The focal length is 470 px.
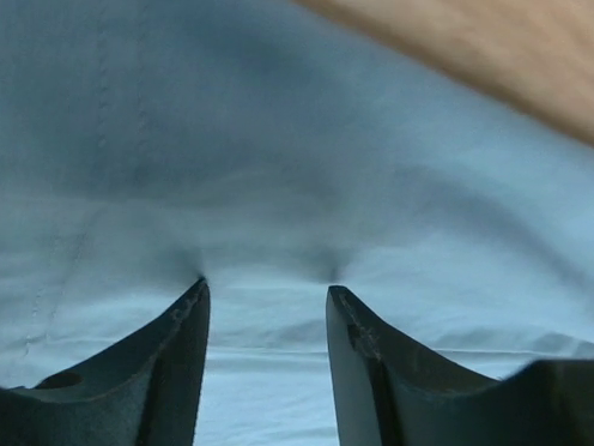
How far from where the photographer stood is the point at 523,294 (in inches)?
7.98

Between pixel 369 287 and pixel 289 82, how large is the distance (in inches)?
3.68

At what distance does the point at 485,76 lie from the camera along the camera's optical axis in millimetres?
119

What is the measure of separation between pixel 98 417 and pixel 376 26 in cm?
9.0

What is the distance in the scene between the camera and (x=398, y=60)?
110mm

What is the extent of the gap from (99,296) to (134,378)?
81 mm

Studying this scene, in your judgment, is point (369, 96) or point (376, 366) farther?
point (369, 96)

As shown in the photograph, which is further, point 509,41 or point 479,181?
point 479,181

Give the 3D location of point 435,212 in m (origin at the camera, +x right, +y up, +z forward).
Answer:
(0.044, 0.003, 0.153)

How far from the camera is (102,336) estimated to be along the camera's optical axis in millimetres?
160

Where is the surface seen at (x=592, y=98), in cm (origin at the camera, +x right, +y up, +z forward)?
(8.3, 3.5, 13.5)

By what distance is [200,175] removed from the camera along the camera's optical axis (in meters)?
0.119

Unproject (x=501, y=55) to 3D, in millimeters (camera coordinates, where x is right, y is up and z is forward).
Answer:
(50, 41, 116)

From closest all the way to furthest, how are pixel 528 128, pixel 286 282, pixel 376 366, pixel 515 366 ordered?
1. pixel 376 366
2. pixel 528 128
3. pixel 286 282
4. pixel 515 366

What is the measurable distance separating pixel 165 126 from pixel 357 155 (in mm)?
51

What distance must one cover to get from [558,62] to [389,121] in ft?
0.150

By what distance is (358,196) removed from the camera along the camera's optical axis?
140 millimetres

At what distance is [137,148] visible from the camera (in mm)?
109

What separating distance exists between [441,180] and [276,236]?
5.3 cm

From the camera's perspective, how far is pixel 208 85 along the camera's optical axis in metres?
0.102

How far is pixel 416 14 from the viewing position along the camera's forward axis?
0.102m

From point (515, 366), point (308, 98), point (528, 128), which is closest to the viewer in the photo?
point (308, 98)

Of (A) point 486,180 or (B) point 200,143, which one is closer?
(B) point 200,143
